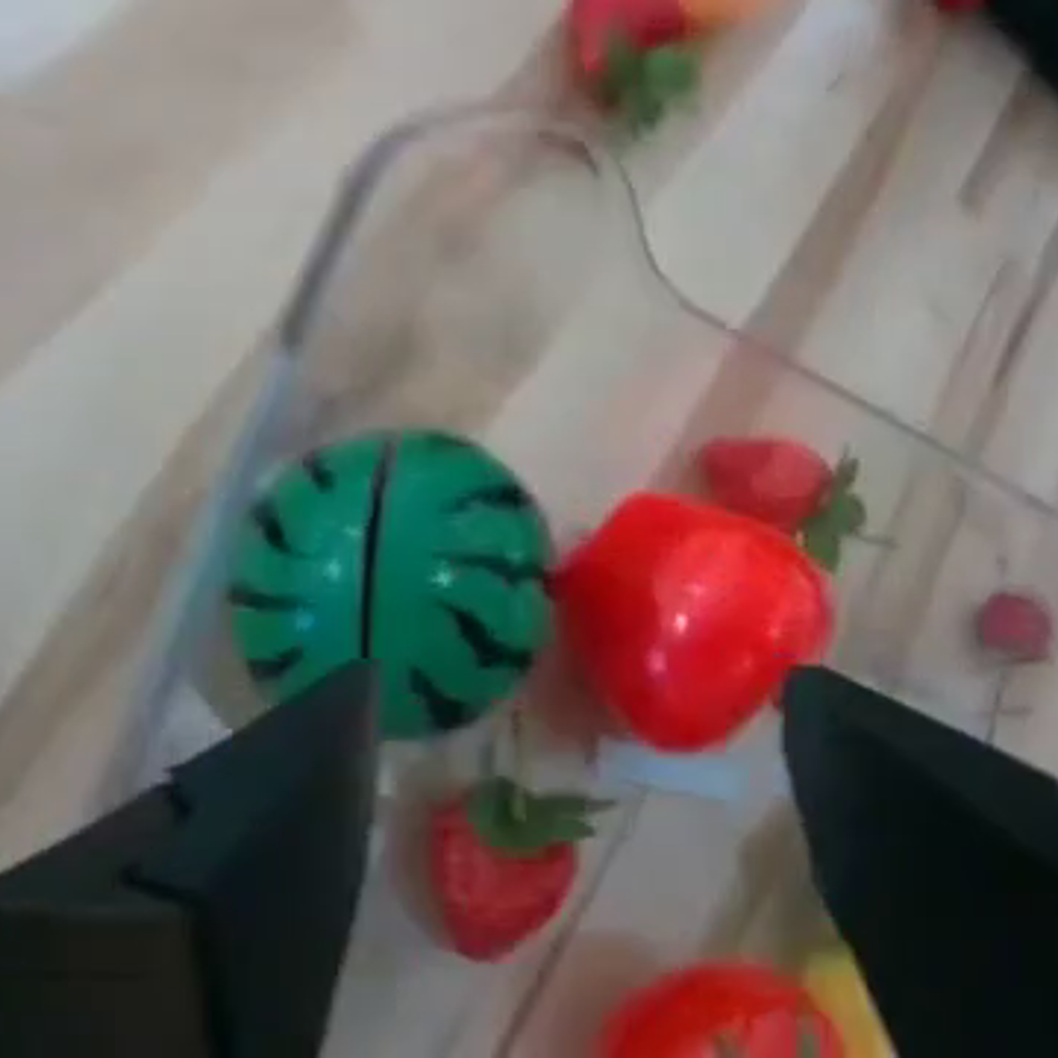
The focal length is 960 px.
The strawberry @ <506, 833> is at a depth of 198mm.
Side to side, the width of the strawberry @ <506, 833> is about 31mm.
